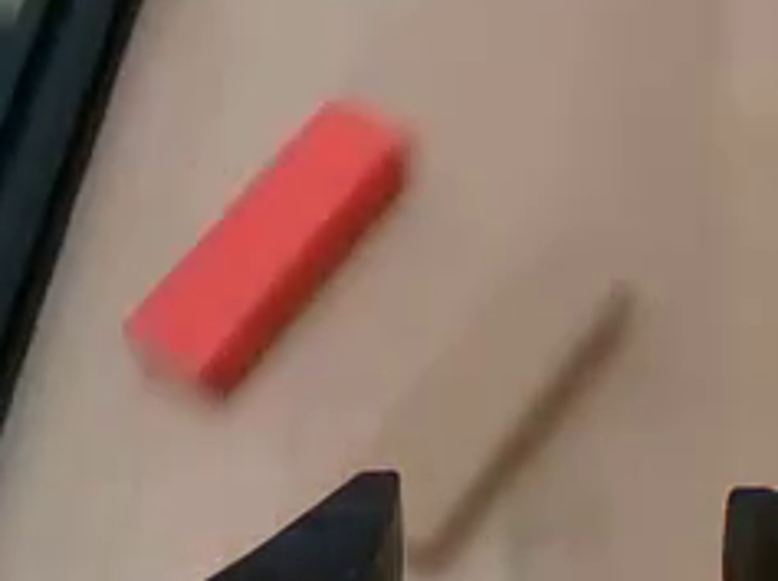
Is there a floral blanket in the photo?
No, there isn't one.
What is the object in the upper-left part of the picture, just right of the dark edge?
It is a red rectangular block.
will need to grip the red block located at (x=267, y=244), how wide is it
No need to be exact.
For the red block located at (x=267, y=244), the width is 3 cm.
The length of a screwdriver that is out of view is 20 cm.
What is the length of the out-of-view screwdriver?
20 cm
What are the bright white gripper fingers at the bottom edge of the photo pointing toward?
The gripper fingers are black, not white.
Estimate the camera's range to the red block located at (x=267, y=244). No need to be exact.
The camera's distance to the red block located at (x=267, y=244) comes out to 24 cm.
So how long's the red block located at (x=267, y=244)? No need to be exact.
The real-world length of the red block located at (x=267, y=244) comes to approximately 8 cm.
